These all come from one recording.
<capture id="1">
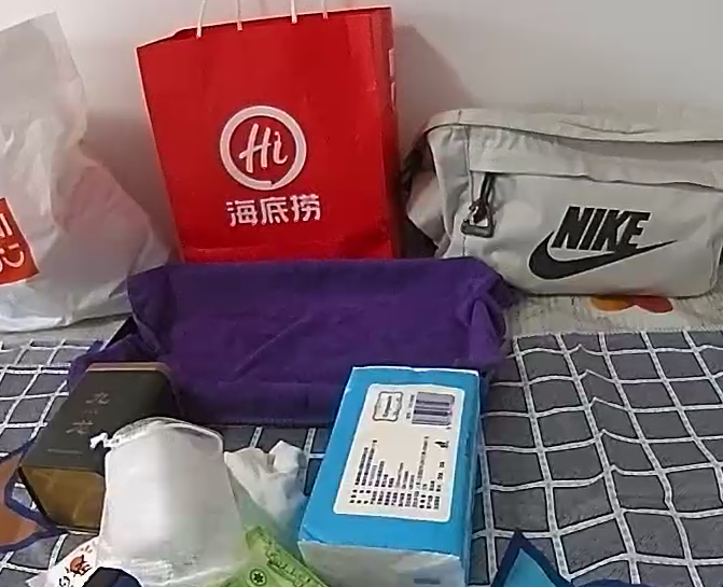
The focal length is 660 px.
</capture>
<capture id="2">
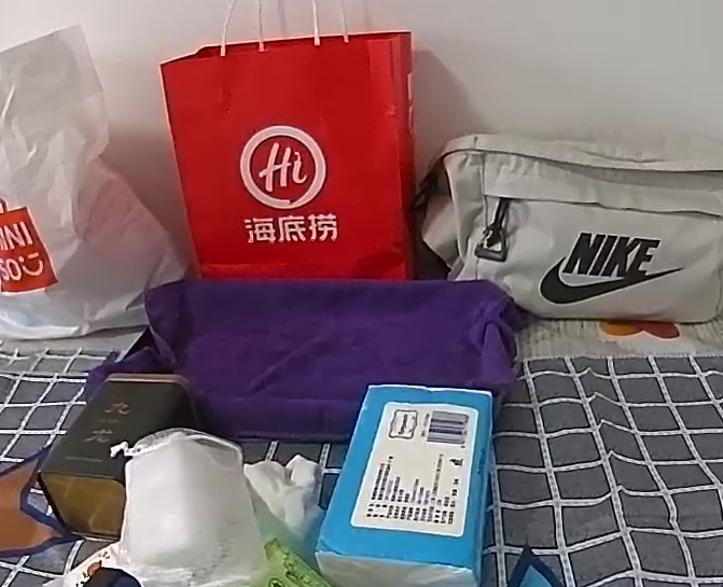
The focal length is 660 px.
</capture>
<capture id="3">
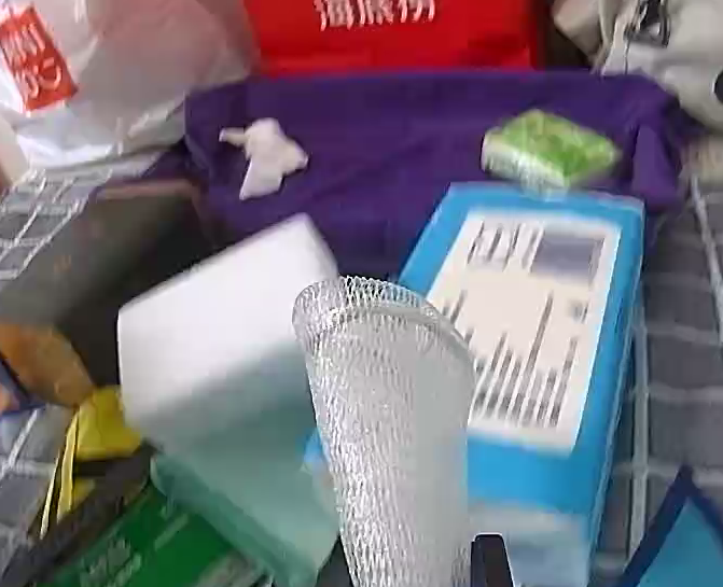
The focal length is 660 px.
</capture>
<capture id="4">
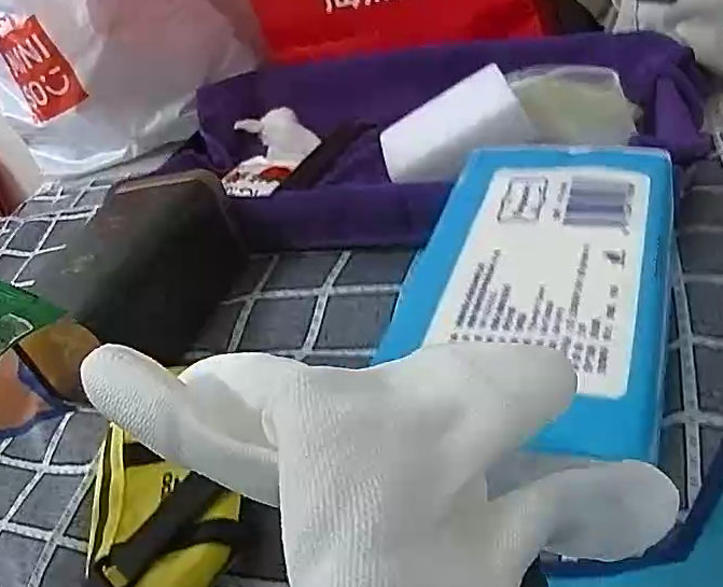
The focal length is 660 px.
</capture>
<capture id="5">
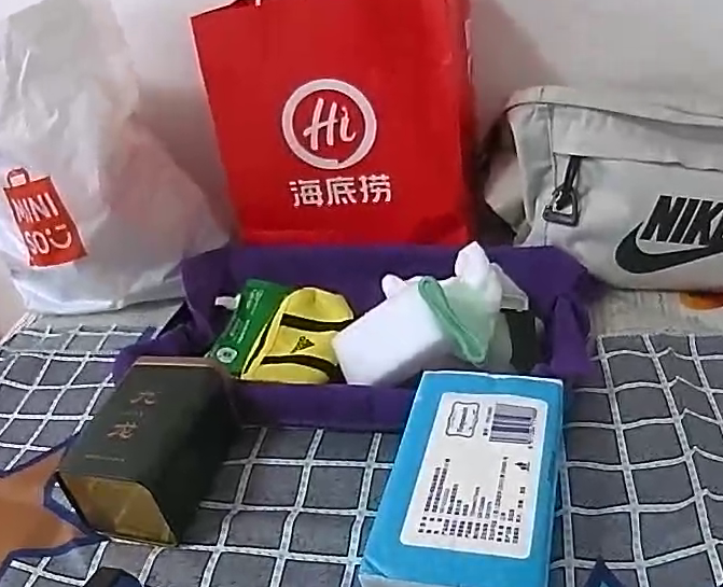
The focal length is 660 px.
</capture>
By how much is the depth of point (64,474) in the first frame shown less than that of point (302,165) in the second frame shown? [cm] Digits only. 24.2
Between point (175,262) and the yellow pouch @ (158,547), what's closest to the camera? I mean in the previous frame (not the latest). yellow pouch @ (158,547)
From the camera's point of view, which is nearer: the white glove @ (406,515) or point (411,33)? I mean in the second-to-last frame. white glove @ (406,515)
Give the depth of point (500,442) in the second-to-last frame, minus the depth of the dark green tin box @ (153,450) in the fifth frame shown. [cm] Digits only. -28.1
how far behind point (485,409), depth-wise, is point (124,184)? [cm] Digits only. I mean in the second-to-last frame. 27.7
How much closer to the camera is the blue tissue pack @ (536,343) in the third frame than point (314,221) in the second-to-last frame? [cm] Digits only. 14.1
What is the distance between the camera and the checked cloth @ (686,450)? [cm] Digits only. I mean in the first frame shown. 42.7
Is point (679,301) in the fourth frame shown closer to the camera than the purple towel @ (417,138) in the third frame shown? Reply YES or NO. YES
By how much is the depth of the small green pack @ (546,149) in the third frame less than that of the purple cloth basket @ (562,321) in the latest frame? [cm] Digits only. 11.8
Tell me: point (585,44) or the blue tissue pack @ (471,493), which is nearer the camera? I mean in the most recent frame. blue tissue pack @ (471,493)
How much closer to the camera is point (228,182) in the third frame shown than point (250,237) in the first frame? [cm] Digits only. 21.0
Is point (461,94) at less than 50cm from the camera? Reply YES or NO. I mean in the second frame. NO
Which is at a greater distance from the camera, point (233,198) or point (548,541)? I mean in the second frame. point (233,198)
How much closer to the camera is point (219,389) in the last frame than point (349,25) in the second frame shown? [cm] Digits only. 24.1
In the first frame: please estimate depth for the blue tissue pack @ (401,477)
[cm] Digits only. 36.7
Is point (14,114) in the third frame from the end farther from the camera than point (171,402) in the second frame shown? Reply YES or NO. YES
